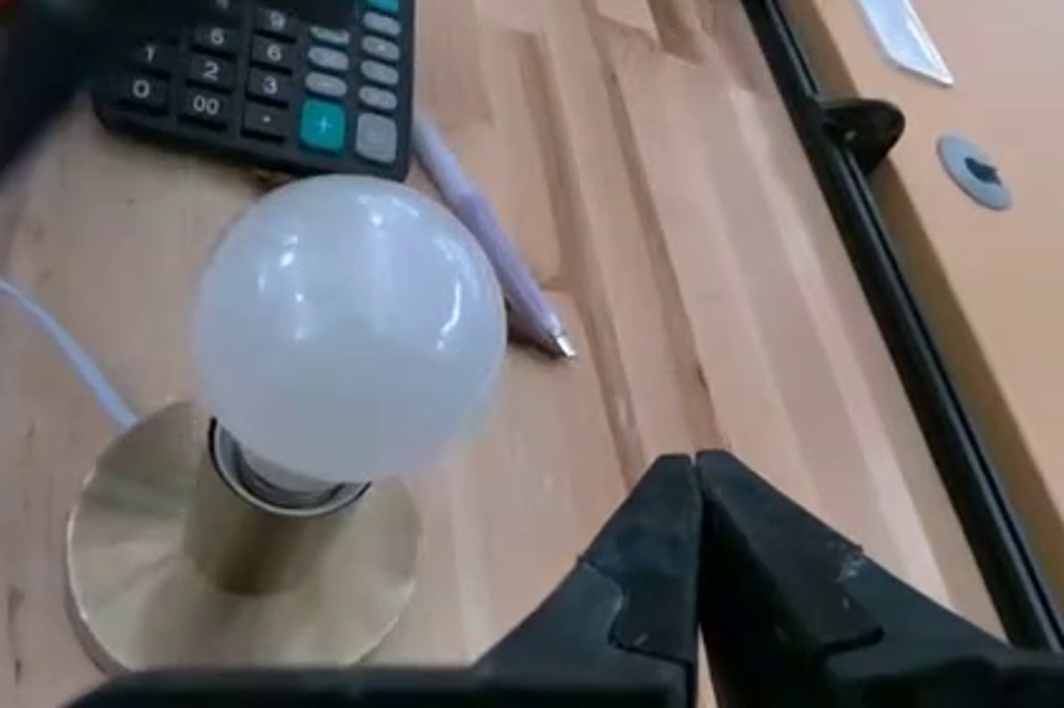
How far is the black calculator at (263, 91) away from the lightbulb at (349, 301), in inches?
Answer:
8.9 inches
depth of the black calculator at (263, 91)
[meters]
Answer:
0.327 meters
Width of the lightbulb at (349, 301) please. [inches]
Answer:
2.2 inches
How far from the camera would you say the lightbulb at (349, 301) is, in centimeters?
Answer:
14.5 centimeters
